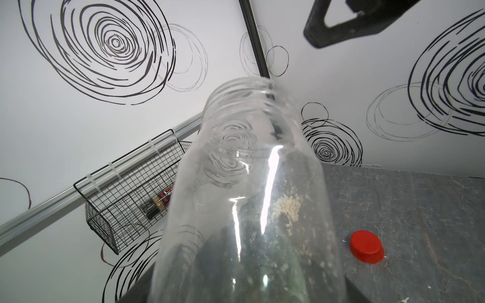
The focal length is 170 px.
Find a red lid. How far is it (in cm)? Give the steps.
Pixel: (366, 245)
Edges: (364, 261), (370, 232)
Size in the image = √((370 − 364)² + (261 − 232)²) = 30 px
Real size ≈ 7.2 cm
Distance from the camera = focal length × real size / size in the image = 170 × 7.2 / 30 = 40.8 cm
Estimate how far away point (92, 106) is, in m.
0.407
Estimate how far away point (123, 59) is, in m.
0.447
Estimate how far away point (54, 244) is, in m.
0.382
